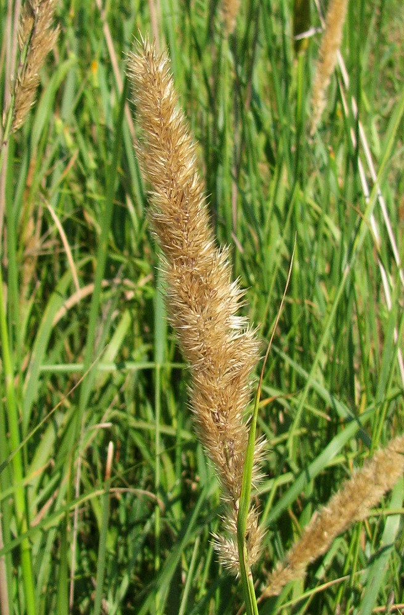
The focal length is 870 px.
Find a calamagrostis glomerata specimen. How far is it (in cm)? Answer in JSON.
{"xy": [199, 288], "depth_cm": 28.7}
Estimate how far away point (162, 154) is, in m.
0.276
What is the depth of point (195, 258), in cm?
28.5
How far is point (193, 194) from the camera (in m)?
0.284
